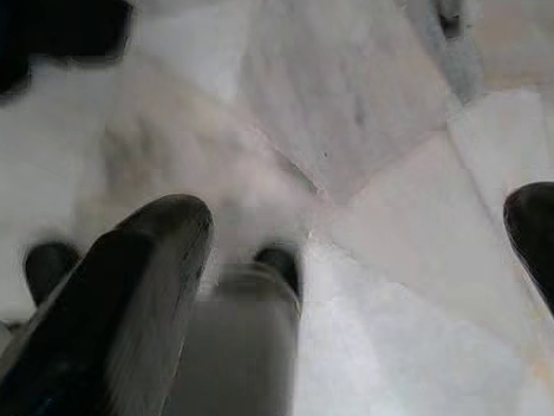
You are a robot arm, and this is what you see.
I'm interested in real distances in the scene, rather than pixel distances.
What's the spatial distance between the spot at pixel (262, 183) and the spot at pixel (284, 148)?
Approximately 5.5 centimeters.
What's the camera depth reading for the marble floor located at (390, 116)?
Approximately 63.7 centimeters.
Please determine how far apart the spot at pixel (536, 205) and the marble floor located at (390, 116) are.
Approximately 57.0 centimeters.
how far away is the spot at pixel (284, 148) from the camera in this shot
Approximately 64.0 centimeters.
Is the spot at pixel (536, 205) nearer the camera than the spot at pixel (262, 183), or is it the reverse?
The spot at pixel (536, 205).
